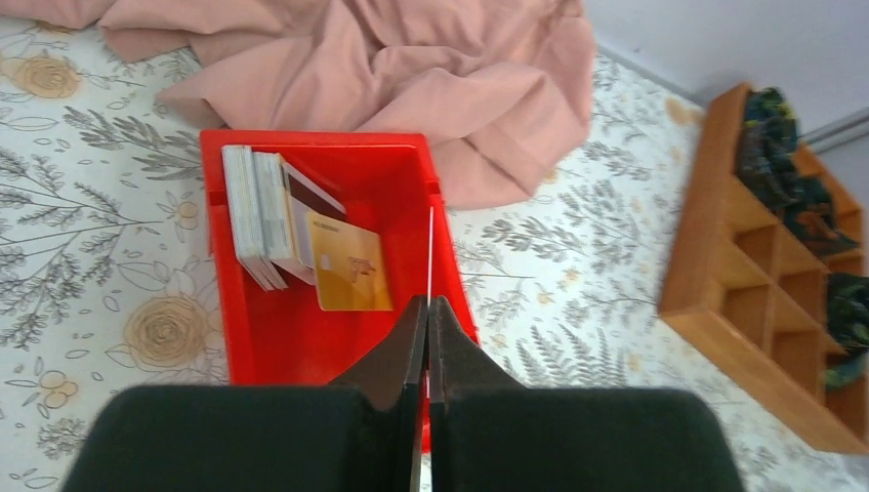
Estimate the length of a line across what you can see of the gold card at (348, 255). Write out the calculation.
True span ≈ 5.1 cm
Opposite edges: (344, 223), (356, 309)
Span in pixels = √((356 − 344)² + (309 − 223)²) = 87 px
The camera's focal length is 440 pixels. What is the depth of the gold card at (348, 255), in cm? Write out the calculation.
Distance from the camera = focal length × true span / span in pixels = 440 × 5.1 / 87 = 25.8 cm
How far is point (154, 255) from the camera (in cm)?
24.5
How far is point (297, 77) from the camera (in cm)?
25.7
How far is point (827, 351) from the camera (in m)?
0.467
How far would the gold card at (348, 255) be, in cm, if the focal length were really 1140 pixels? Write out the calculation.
Distance from the camera = focal length × true span / span in pixels = 1140 × 5.1 / 87 = 66.8 cm
